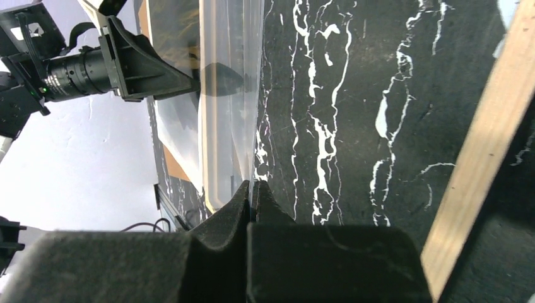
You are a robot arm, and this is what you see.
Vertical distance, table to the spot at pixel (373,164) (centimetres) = 0
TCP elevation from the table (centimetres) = 9
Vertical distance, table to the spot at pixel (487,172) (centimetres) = 2
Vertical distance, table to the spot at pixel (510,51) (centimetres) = 2
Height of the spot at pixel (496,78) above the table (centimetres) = 2
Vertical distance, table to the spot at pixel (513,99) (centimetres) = 2
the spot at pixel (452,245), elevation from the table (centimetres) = 2
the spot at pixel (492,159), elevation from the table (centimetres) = 2
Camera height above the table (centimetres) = 16
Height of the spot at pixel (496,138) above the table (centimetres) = 2
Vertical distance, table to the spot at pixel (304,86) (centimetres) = 0
